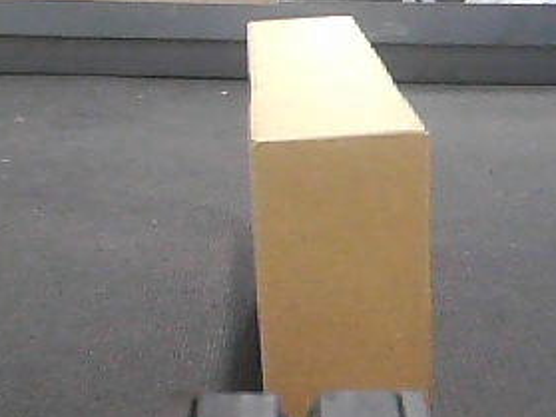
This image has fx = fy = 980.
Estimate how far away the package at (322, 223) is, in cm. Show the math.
Actual span ≈ 5.5 cm
Edge pixels: (254, 227), (432, 217)
Span in the image = sqrt((432 - 254)^2 + (227 - 217)^2) = 178 px
Distance = focal length * actual span / span in the image = 980 * 5.5 / 178 = 30.3 cm
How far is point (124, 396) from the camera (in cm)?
44.3
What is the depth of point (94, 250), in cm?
59.9
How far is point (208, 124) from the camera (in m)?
0.859
